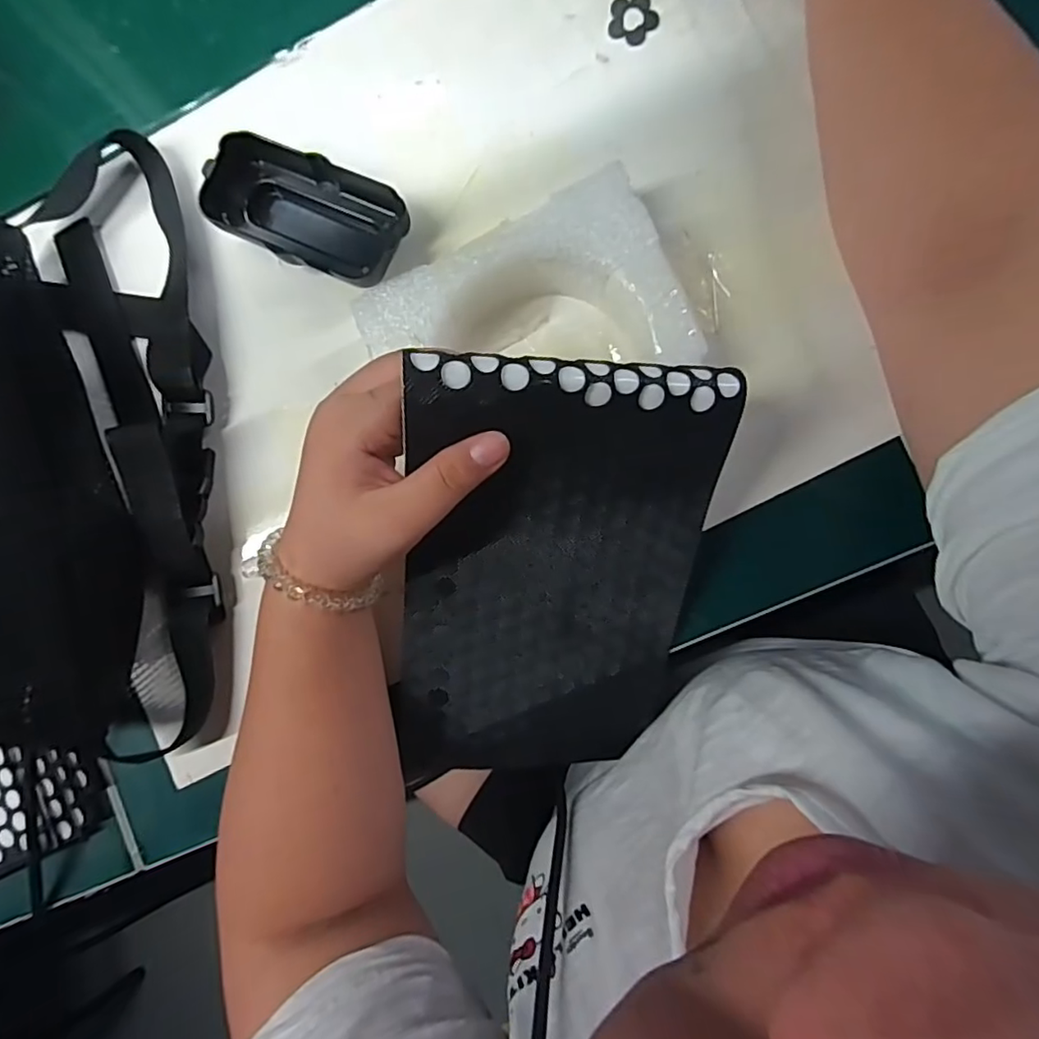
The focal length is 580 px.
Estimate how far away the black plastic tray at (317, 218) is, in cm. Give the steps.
Opposite edges: (206, 163), (395, 252)
True span ≈ 11.3 cm
Span in the image = √((395 - 206)² + (252 - 163)²) = 209 px
Depth = focal length · true span / span in the image = 580 · 11.3 / 209 = 31.4 cm
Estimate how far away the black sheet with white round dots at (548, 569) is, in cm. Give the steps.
Opposite edges: (569, 360), (569, 764)
True span ≈ 19.2 cm
Span in the image = 764 - 360 = 404 px
Depth = focal length · true span / span in the image = 580 · 19.2 / 404 = 27.6 cm
